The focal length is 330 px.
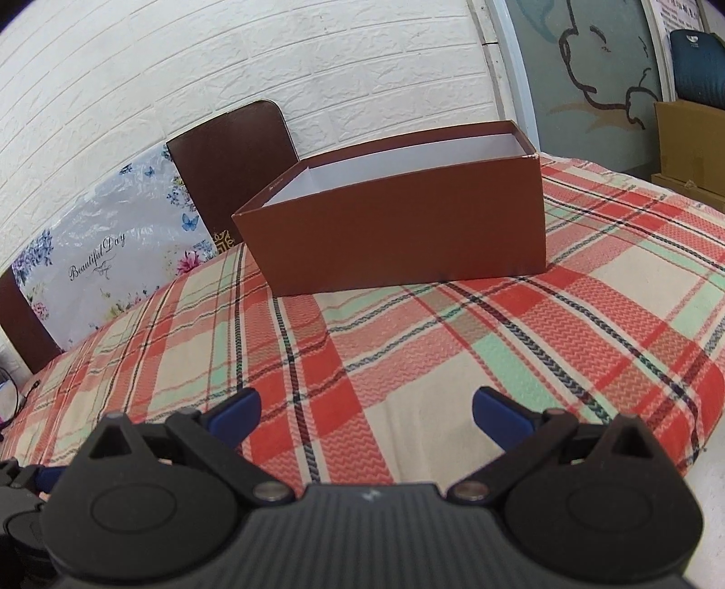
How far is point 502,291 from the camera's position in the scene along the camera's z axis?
0.809ft

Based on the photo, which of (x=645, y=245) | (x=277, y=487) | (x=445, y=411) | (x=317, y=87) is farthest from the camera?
(x=317, y=87)

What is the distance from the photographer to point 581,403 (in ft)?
0.470

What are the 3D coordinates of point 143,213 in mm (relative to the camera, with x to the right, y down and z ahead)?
(-415, -178, 492)

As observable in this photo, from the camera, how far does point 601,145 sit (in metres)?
0.748

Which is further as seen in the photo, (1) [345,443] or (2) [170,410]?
(2) [170,410]

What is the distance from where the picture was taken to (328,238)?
0.286 metres

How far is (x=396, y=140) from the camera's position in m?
0.380

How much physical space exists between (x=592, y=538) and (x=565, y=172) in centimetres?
50.4

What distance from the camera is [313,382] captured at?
0.236 meters

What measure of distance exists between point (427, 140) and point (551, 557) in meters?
0.417

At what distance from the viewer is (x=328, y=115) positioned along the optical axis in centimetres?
55.0

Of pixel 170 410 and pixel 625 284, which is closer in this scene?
pixel 625 284

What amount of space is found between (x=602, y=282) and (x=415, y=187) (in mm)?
160

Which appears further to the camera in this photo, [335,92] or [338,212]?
[335,92]

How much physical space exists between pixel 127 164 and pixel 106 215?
0.101 metres

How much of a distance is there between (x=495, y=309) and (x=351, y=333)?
11.2 centimetres

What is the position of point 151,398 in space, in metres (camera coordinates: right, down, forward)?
(-0.222, 0.088, 0.280)

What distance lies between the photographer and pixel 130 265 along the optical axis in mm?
521

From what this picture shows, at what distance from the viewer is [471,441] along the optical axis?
15.7 centimetres

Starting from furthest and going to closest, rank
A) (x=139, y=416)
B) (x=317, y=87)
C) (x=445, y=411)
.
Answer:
(x=317, y=87), (x=139, y=416), (x=445, y=411)

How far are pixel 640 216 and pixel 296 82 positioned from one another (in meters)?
0.580

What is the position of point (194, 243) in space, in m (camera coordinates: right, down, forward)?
(-0.327, -0.125, 0.552)
